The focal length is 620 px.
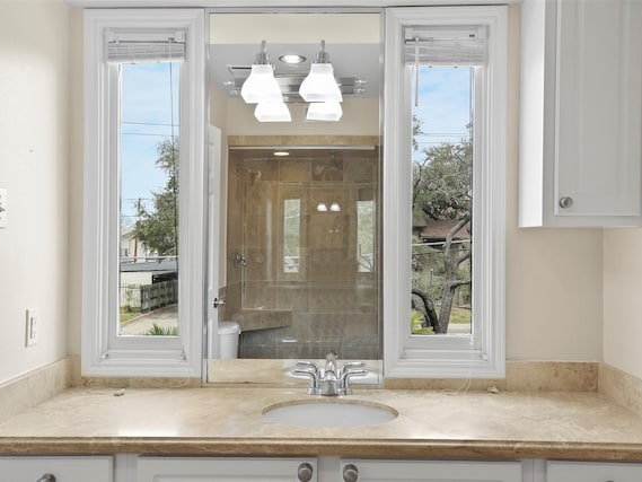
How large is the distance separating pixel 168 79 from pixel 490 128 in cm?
117

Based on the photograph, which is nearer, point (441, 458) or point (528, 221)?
point (441, 458)

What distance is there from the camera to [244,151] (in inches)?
87.0

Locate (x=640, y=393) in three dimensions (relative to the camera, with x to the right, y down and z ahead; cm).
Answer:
(95, 45, 183)

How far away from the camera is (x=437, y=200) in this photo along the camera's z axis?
2.20 meters

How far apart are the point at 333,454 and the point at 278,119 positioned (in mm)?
1180

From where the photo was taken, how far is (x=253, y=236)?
2.18 metres

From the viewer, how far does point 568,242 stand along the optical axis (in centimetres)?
214

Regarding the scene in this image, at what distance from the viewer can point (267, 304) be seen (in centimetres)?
218

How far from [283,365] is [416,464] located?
2.37 ft

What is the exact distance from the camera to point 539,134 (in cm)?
188

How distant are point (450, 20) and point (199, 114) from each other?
95 cm

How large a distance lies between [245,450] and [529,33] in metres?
1.56

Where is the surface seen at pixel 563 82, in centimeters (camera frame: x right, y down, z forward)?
(72, -47, 183)

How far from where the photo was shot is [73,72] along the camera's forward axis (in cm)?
220

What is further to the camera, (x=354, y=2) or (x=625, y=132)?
(x=354, y=2)

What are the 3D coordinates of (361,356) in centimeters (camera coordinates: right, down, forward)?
(15, 41, 220)

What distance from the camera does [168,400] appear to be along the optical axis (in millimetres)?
1990

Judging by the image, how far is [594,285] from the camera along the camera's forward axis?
7.00 ft

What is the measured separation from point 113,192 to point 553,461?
1.67 metres

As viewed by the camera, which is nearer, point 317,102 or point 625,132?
point 625,132
